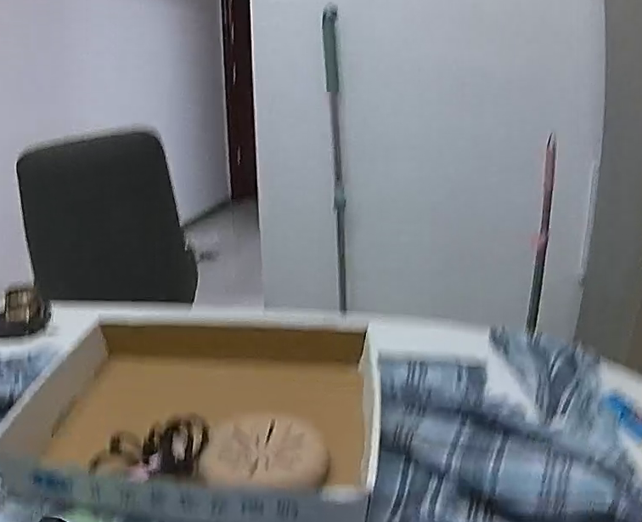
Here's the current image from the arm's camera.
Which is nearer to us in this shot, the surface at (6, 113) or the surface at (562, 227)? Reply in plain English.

Of the surface at (6, 113) and the surface at (562, 227), nearest the camera position is the surface at (562, 227).

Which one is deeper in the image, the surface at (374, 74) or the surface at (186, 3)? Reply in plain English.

From the camera's viewpoint, the farther of the surface at (186, 3) and the surface at (374, 74) is the surface at (186, 3).

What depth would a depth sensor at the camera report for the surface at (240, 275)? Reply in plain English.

In this image, the depth of the surface at (240, 275) is roughly 2.97 meters.

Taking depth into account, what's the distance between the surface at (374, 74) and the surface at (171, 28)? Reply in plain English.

The surface at (374, 74) and the surface at (171, 28) are 2.54 meters apart.

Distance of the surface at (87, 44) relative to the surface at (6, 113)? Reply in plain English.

Straight-line distance, the surface at (6, 113) to the surface at (87, 44): 0.73 meters.

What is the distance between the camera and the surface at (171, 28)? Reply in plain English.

The surface at (171, 28) has a depth from the camera of 3.31 meters.

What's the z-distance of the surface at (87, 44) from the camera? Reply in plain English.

The distance from the camera to the surface at (87, 44) comes out to 2.48 meters.

